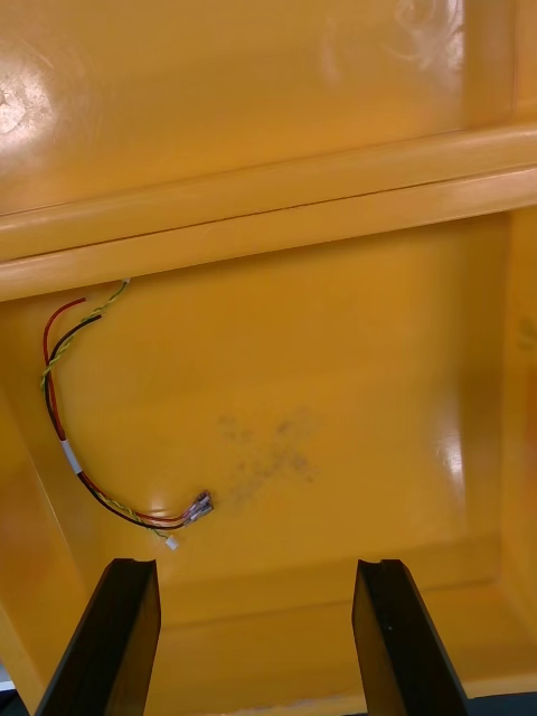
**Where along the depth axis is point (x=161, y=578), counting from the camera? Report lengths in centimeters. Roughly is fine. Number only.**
31

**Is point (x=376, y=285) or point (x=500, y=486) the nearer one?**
point (x=376, y=285)

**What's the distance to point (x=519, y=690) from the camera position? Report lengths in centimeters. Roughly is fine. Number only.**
27

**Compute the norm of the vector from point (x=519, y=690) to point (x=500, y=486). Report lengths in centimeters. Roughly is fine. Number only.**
12

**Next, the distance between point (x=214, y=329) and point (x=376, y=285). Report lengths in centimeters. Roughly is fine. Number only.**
9

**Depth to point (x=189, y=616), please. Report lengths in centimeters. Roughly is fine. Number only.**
33

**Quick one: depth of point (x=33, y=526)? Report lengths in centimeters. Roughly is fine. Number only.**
27

